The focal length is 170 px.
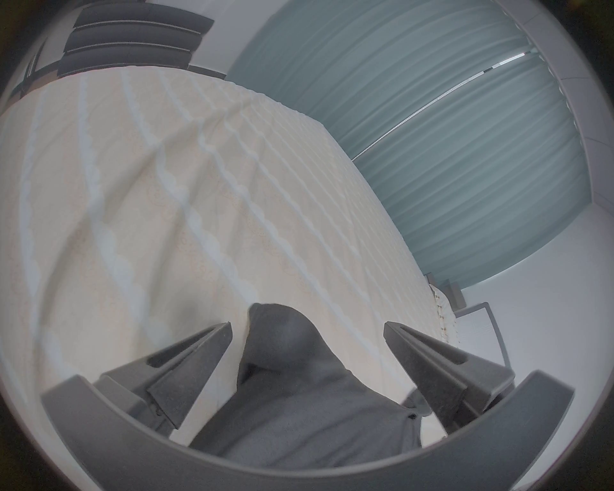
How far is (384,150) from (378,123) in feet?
0.694

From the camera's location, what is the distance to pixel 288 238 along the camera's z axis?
0.700 feet

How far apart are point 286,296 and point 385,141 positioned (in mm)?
1357

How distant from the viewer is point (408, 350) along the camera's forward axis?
0.202ft

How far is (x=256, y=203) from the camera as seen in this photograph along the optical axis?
0.200 meters

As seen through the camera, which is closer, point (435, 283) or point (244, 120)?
point (244, 120)

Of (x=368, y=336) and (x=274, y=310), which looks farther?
(x=368, y=336)

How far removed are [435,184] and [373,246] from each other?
3.609ft

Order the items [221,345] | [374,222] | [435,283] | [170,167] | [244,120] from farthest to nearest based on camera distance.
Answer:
1. [435,283]
2. [374,222]
3. [244,120]
4. [170,167]
5. [221,345]

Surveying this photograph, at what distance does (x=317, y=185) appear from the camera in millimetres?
364

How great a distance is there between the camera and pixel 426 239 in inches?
49.65

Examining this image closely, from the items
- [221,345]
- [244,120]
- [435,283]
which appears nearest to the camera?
[221,345]

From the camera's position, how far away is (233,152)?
0.681ft

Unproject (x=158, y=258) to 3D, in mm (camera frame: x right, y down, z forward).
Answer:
(-108, 10, 96)

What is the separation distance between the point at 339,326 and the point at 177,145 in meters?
0.300

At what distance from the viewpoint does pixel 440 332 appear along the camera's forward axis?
0.774 meters

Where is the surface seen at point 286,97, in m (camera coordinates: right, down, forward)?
(-0.165, -1.268, 1.120)

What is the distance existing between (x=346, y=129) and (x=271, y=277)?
4.454ft

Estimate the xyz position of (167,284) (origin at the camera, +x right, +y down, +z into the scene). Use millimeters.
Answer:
(-99, 28, 96)

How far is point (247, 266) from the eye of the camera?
0.503 feet

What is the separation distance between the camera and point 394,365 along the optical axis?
0.852ft

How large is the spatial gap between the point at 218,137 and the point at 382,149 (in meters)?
1.271
